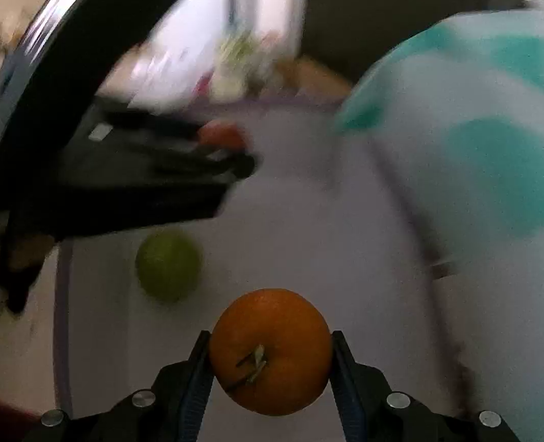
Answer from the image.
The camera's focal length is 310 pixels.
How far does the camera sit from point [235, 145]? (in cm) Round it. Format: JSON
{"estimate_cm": 20}
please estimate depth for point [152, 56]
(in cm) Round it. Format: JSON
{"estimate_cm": 156}
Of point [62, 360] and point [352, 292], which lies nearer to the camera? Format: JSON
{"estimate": "point [62, 360]"}
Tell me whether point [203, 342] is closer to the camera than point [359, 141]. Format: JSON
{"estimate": true}
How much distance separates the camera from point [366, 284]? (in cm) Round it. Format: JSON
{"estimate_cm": 30}
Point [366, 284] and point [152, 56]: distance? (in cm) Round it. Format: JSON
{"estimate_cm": 180}
